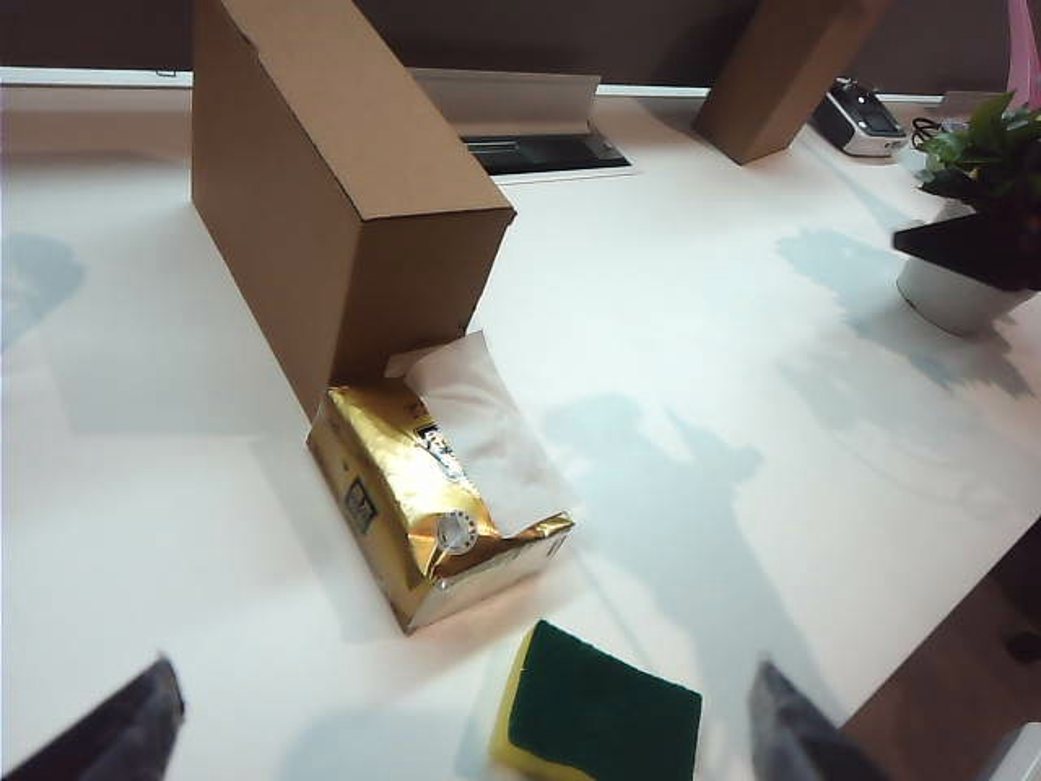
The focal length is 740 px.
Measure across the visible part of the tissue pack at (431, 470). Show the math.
Actual span ≈ 13.9 cm
Edges: (384, 379), (495, 591)
Span in the image = √((495 − 384)² + (591 − 379)²) = 239 px
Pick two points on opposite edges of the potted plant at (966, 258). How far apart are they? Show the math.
Actual span ≈ 24.4 cm
Edges: (966, 127), (966, 332)
Span in the image = 332 − 127 = 205 px
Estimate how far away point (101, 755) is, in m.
0.082
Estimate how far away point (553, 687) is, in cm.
38.5
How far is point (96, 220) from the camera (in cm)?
51.7
